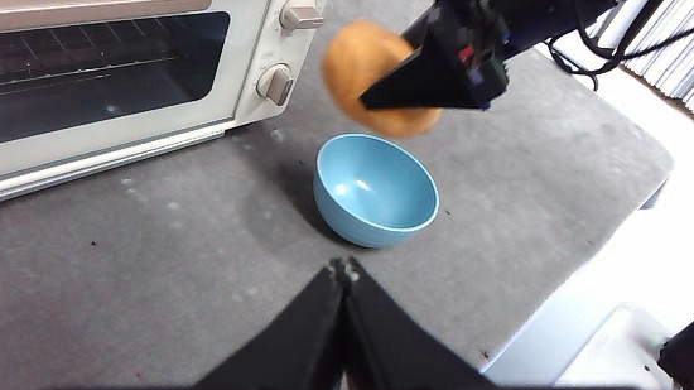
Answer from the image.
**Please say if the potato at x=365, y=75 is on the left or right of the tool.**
right

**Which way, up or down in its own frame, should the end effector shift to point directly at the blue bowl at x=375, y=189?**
down

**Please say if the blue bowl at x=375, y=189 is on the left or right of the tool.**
right

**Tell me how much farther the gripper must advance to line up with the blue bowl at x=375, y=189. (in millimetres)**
414 millimetres

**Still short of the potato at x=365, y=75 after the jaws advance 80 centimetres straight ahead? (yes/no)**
no

